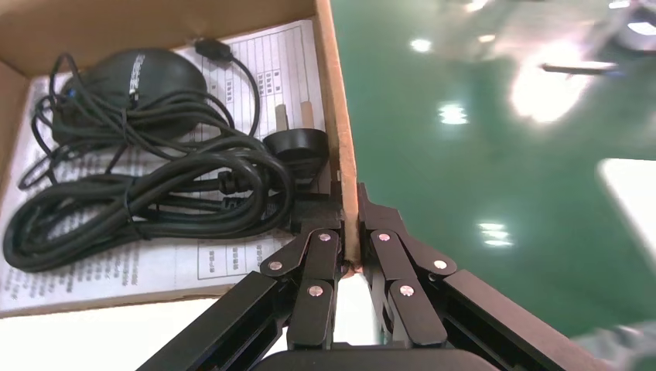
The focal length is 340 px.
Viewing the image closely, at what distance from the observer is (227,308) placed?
8.4 cm

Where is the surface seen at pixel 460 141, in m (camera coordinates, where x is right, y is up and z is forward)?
(0.221, 0.080, 0.570)

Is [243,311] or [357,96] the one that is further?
[357,96]

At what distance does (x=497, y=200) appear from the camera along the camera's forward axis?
0.524 meters

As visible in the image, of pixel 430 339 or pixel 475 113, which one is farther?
pixel 475 113

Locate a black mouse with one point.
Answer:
(128, 77)

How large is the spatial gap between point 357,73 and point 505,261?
402mm

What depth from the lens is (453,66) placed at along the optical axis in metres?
0.648

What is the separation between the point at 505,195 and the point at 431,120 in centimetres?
17.2

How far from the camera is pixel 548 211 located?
52.5 centimetres

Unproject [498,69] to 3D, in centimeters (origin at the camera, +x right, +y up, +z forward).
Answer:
(32.5, 23.2, 64.7)

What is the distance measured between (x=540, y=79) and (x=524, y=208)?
282mm

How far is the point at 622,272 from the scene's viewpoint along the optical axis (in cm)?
49.3

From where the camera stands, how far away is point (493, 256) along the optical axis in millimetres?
482

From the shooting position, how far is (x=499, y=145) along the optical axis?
1.874 ft

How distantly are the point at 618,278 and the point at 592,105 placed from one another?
1.044 feet

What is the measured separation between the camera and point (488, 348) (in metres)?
0.084

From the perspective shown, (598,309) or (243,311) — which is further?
(598,309)
